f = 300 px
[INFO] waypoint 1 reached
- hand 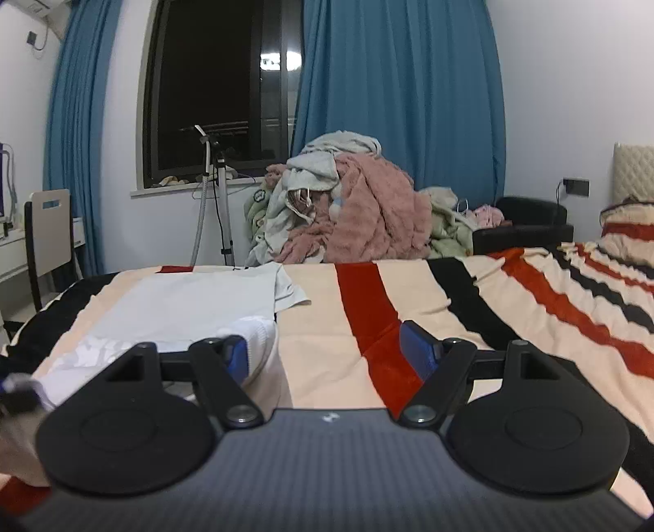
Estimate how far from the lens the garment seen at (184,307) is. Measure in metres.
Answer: 0.45 m
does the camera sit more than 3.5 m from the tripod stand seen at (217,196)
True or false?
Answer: false
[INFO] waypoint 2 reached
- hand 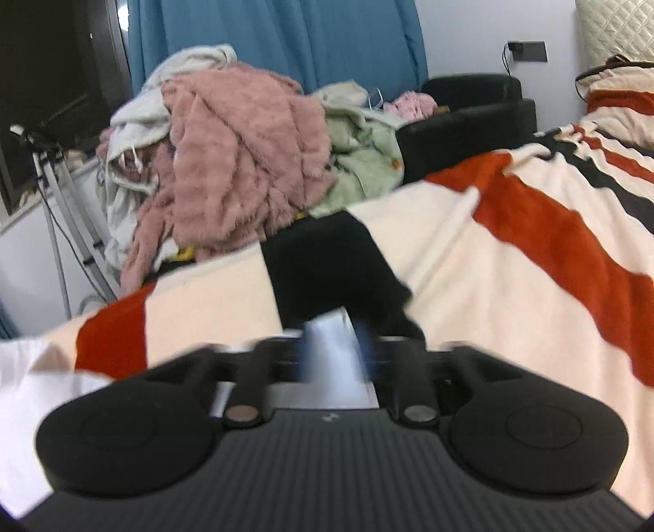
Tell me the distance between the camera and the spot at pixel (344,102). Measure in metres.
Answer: 1.06 m
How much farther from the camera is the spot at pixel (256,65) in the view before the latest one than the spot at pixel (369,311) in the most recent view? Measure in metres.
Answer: 1.41 m
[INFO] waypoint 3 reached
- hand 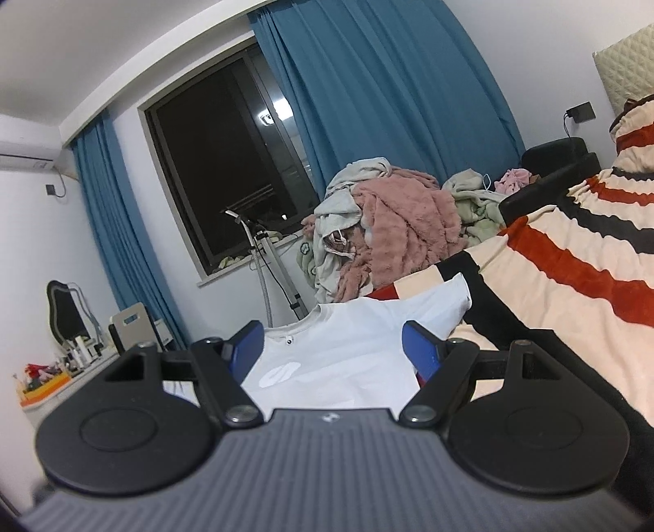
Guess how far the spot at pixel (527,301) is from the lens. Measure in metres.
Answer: 0.45 m
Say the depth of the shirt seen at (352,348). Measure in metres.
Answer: 0.57 m
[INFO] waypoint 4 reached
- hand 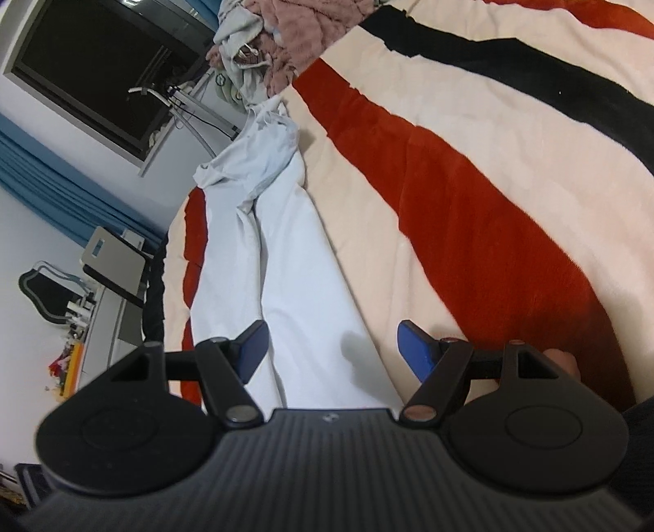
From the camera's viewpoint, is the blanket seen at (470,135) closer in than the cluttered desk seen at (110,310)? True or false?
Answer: true
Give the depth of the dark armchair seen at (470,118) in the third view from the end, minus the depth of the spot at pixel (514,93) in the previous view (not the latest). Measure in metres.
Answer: -0.75 m
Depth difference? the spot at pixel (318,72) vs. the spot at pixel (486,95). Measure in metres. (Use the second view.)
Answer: 0.17 m
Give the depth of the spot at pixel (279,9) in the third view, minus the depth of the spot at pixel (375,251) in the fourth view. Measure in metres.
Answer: 1.34 m
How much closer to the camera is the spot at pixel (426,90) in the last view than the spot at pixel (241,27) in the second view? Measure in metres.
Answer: 0.66 m
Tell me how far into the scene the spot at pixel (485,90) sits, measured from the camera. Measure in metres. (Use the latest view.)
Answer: 0.26 m
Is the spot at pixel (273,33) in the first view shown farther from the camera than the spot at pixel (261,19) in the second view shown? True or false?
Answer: true
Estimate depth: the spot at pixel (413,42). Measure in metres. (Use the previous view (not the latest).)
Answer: 1.64 m
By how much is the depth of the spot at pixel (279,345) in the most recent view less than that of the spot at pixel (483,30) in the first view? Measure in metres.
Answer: 1.30 m
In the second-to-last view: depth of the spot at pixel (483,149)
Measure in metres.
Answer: 1.73 m
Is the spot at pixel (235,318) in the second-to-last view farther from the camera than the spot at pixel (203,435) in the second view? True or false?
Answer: true
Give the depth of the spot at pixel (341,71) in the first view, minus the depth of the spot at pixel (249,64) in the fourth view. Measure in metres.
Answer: 0.49 m
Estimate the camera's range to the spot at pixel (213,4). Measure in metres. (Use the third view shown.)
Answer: 1.45 m
